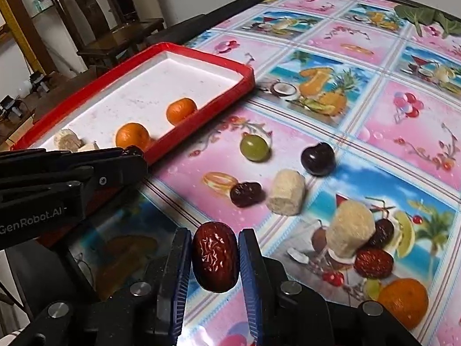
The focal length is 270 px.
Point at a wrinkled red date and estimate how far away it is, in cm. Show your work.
Position in the image: (215, 256)
Edge pixels: (214, 221), (216, 293)
Span in the image = √((216 - 214)² + (293 - 221)²) = 72 px
Actual span ≈ 3.3 cm
Distance from the camera = focal length × actual span / span in the image = 270 × 3.3 / 72 = 12.4 cm
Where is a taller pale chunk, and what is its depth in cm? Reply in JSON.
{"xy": [350, 229], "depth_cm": 15.6}
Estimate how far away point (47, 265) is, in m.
0.219
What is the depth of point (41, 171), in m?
0.167
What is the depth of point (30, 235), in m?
0.094
